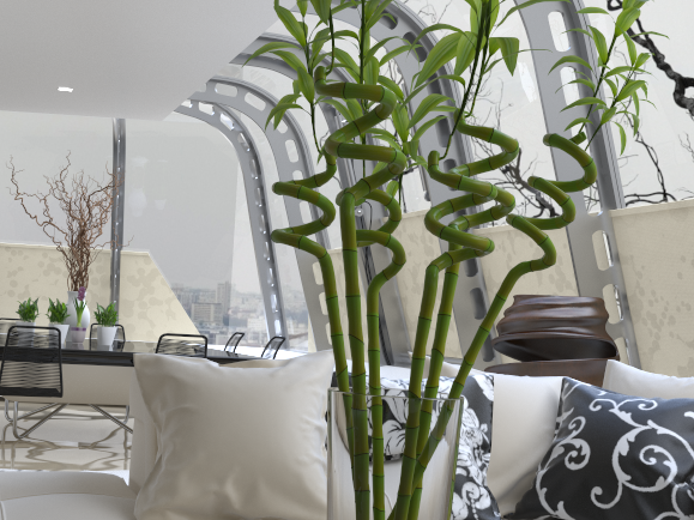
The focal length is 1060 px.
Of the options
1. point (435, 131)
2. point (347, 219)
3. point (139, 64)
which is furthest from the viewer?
point (139, 64)

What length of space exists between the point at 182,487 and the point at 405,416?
4.82ft

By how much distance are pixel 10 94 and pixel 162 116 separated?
144 cm

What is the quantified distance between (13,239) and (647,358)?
25.7 feet

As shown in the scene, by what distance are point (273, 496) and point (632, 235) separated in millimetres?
3397

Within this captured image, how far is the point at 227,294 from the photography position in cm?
1190

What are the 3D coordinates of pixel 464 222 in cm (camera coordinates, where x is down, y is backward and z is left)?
(-6, -171, -18)

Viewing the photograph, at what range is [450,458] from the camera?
153cm

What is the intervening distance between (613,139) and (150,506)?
3776 millimetres

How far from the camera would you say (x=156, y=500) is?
2.81 metres

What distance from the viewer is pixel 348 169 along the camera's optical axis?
8525 mm

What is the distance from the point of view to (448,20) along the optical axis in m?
6.90

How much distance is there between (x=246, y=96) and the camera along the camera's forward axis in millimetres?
10343

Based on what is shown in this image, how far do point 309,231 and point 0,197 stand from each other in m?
10.4

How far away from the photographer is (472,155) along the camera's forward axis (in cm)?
720

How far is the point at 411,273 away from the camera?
8.34 metres

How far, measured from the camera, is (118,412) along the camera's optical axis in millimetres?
10773

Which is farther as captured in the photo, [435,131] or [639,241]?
[435,131]

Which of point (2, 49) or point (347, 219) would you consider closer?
point (347, 219)

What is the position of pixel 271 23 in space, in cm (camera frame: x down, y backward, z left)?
(-148, -674, 48)

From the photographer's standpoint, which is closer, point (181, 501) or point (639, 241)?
point (181, 501)

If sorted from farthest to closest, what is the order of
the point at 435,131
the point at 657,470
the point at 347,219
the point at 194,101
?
the point at 194,101 > the point at 435,131 > the point at 657,470 > the point at 347,219

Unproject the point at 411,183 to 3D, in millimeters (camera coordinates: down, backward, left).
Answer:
(-572, -8161, -484)
